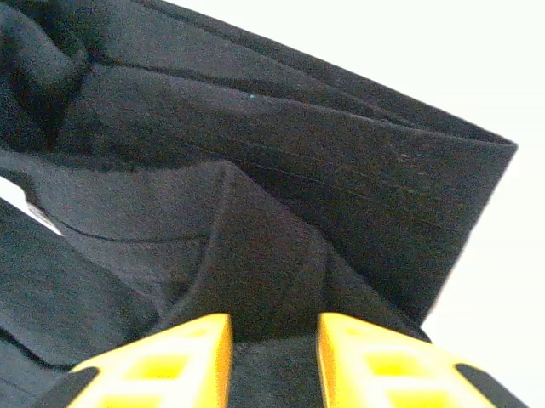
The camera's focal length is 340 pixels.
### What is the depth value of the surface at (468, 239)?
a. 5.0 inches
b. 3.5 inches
b

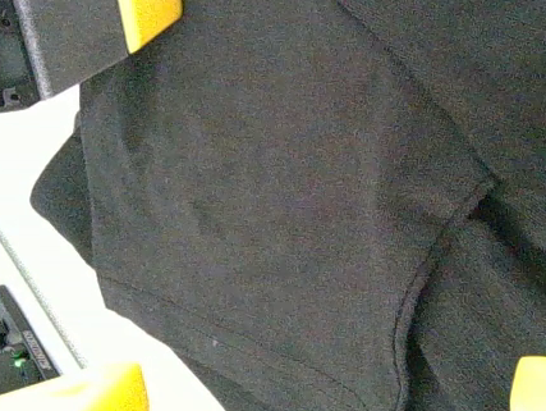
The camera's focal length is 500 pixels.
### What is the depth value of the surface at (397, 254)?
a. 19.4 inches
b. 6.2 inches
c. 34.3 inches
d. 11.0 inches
b

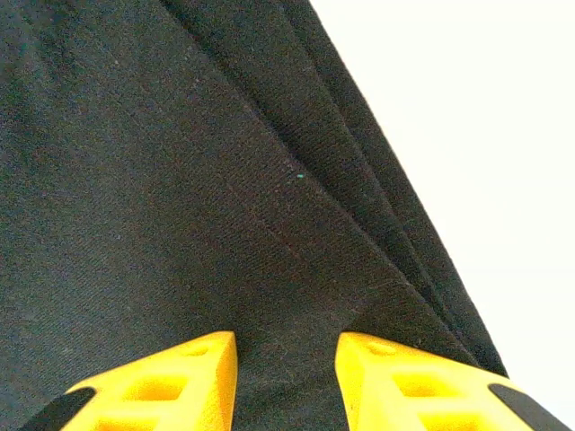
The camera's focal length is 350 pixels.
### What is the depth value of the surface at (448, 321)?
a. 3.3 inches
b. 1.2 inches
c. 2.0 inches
a

